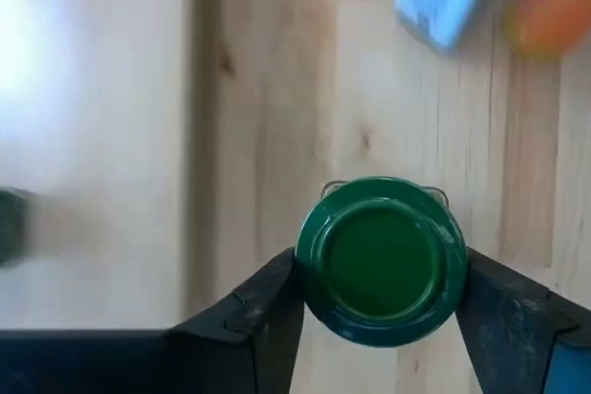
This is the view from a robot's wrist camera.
> Across, is the green-capped jar located at (x=380, y=261) bigger than 2 centimetres?
Yes.
> how far away is the green-capped jar located at (x=380, y=261) from the camera in this shot
No need to be exact.
The green-capped jar located at (x=380, y=261) sits about 9 centimetres away.
